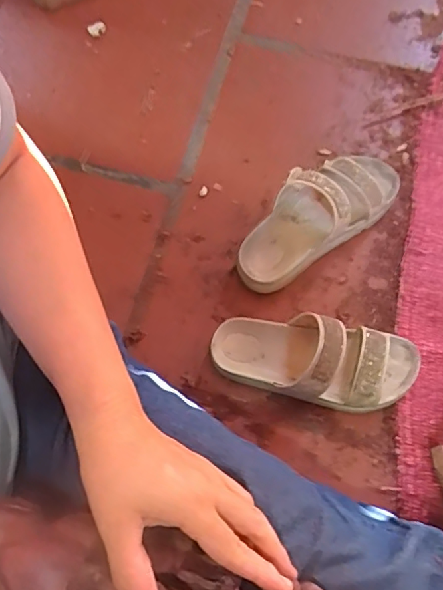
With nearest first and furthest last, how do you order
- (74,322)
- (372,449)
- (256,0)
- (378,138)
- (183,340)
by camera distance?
(74,322), (372,449), (183,340), (378,138), (256,0)

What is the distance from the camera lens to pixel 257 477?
37.8 centimetres

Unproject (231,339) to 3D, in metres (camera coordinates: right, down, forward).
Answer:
(0.013, 0.050, 0.580)

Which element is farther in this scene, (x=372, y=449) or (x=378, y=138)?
(x=378, y=138)

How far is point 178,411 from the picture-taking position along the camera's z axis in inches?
16.18

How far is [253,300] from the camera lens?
0.632 metres

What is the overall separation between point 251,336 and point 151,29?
47.7 cm

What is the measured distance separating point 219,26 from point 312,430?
1.908 feet

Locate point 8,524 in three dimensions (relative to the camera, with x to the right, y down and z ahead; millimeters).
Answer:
(-125, 137, 315)

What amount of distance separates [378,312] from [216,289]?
0.196 metres

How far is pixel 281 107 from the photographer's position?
2.406 feet

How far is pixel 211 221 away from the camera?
67.3 centimetres

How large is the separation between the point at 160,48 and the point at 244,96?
5.35 inches

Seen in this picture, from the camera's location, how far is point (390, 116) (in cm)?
70.8

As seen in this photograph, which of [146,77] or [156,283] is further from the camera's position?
[146,77]

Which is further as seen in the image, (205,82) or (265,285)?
(205,82)

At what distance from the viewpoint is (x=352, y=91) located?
740mm

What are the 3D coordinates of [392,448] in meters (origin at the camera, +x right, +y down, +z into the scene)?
(0.189, 0.170, 0.556)

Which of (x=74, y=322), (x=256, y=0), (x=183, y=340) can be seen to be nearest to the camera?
(x=74, y=322)

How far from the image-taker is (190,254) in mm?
659

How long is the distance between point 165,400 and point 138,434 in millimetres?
85

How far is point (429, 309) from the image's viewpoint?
1.988 feet

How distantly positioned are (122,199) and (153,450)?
42.6 centimetres
